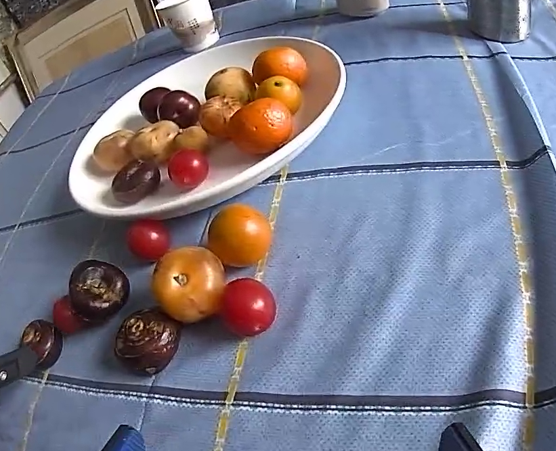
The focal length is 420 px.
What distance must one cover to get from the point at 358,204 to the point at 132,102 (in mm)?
288

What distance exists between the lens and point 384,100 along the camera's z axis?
0.340 metres

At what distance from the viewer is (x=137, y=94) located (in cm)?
42.7

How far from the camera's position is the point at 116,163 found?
35.3 centimetres

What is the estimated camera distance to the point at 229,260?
245 millimetres

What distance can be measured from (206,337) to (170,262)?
49 mm

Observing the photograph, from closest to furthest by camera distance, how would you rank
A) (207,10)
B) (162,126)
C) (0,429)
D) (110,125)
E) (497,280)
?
(497,280) → (0,429) → (162,126) → (110,125) → (207,10)

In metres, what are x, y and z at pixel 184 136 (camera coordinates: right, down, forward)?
(-0.074, -0.073, 0.324)

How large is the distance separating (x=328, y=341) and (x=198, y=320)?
0.075 m

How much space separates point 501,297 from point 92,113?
1.757 ft

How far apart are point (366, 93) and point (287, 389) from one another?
10.32 inches

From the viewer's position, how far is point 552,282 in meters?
0.187

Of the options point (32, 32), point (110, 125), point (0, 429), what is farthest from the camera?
point (32, 32)

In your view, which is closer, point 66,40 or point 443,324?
point 443,324

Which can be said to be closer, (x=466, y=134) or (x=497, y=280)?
(x=497, y=280)

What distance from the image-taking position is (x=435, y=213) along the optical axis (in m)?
0.247

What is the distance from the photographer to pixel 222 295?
0.227 metres

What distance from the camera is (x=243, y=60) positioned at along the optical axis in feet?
1.388

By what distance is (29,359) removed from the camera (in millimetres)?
236

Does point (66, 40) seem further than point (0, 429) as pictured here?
Yes

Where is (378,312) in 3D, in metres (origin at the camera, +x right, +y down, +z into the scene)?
(0.054, 0.045, 0.214)

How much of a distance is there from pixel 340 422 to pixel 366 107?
0.830 feet

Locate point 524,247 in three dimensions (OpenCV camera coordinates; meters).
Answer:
(0.142, 0.007, 0.212)
